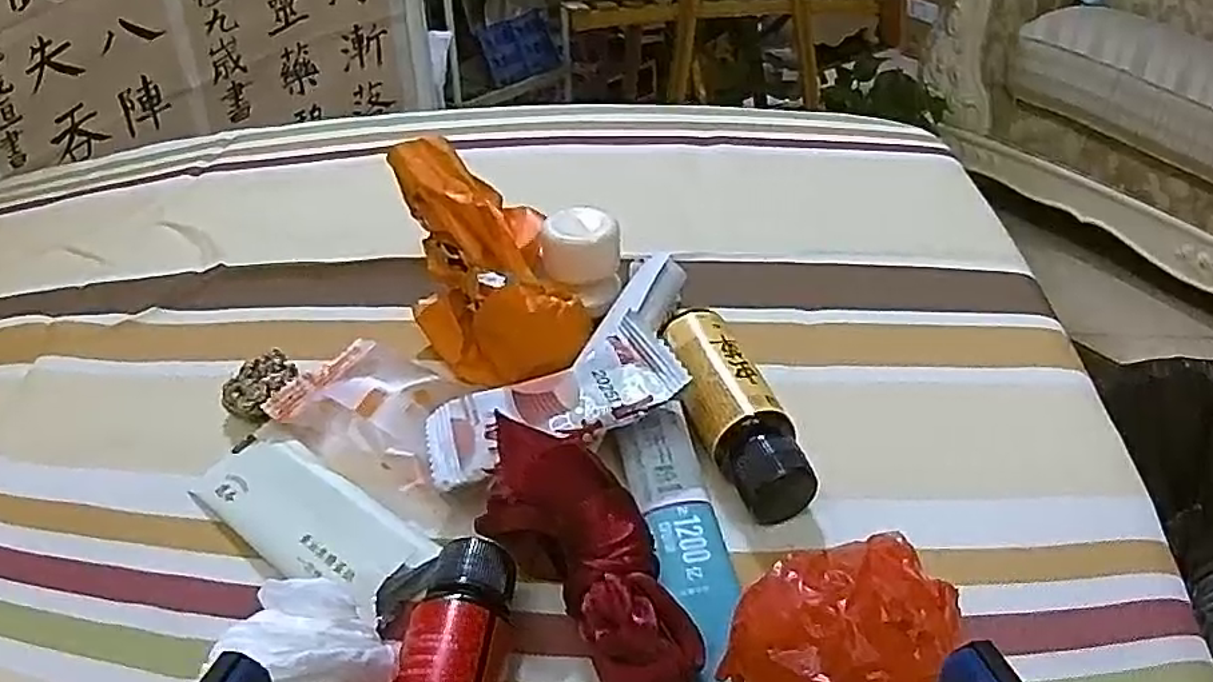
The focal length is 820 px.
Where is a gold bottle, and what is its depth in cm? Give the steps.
Location: (734, 413)
Endpoints: (698, 442), (772, 392)
Apparent size = √((772 - 698)² + (442 - 392)²) = 89 px
Actual size ≈ 2.4 cm
Distance from the camera = focal length × actual size / apparent size = 820 × 2.4 / 89 = 22.1 cm
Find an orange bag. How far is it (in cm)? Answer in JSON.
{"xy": [486, 286], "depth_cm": 23.0}
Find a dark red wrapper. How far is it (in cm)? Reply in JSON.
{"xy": [593, 566], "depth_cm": 17.9}
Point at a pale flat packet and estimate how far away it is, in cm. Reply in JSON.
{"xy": [313, 519], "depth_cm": 20.7}
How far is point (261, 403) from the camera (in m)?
0.240
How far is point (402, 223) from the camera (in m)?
0.341
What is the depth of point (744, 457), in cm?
20.7
